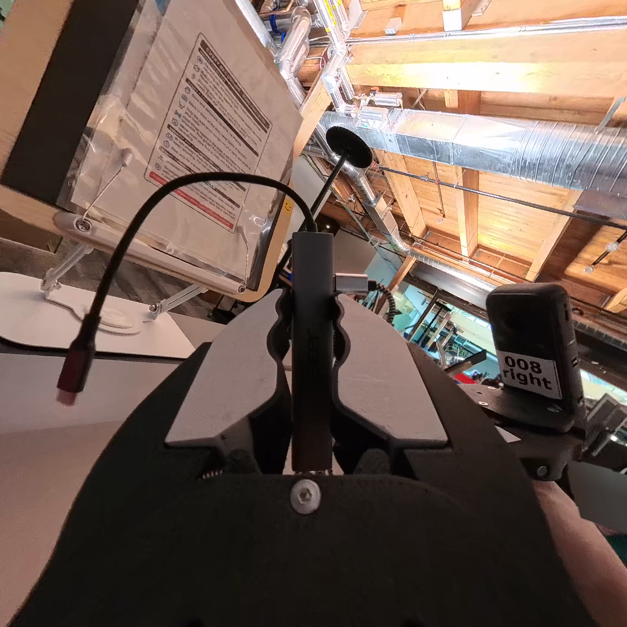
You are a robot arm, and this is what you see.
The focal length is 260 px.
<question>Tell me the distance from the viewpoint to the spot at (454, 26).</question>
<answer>204.4 cm</answer>
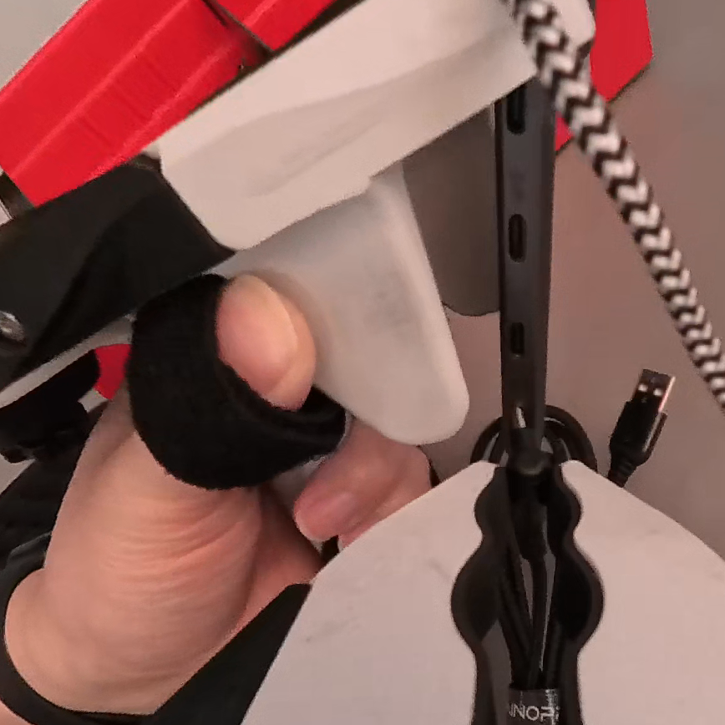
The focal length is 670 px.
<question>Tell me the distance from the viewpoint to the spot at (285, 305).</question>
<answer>11.7 cm</answer>
